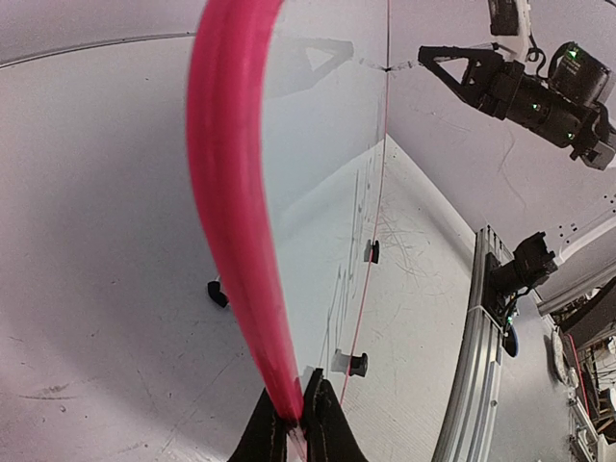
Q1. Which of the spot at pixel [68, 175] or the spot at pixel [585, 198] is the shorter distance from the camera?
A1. the spot at pixel [68, 175]

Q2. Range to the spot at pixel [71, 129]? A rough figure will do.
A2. 28 cm

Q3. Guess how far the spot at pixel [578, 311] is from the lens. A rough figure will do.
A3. 91 cm

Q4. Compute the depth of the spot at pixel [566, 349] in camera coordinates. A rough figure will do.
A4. 70 cm

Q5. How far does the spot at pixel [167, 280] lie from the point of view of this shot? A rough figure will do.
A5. 27 cm

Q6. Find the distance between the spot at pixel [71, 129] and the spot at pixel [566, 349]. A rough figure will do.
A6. 121 cm

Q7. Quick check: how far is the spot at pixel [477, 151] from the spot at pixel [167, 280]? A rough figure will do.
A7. 70 cm

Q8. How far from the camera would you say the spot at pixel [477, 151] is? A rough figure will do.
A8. 67 cm

